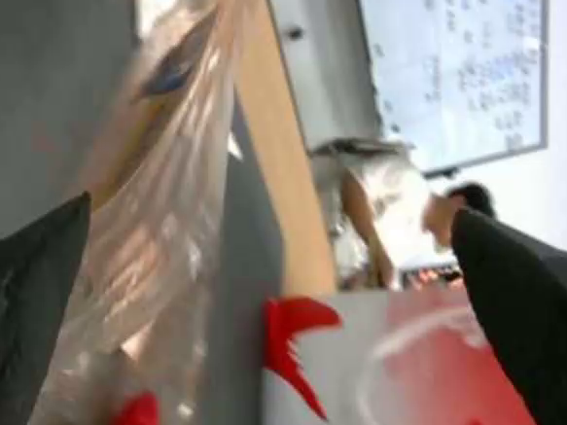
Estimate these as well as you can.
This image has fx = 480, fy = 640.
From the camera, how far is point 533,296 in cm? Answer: 9.9
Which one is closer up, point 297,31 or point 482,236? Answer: point 482,236
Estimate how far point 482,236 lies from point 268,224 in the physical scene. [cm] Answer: 44.2
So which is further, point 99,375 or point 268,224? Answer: point 268,224
